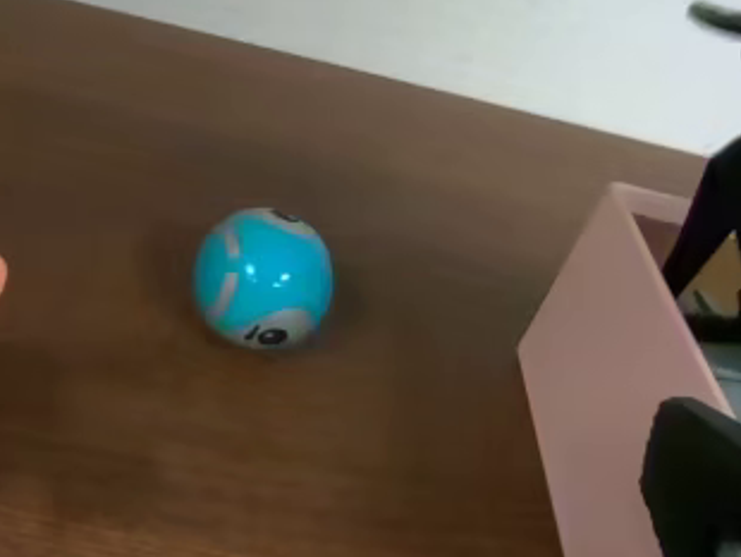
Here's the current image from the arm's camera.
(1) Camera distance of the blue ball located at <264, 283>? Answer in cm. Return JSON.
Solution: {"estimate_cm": 31.0}
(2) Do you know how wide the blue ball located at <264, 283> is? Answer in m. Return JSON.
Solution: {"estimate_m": 0.057}
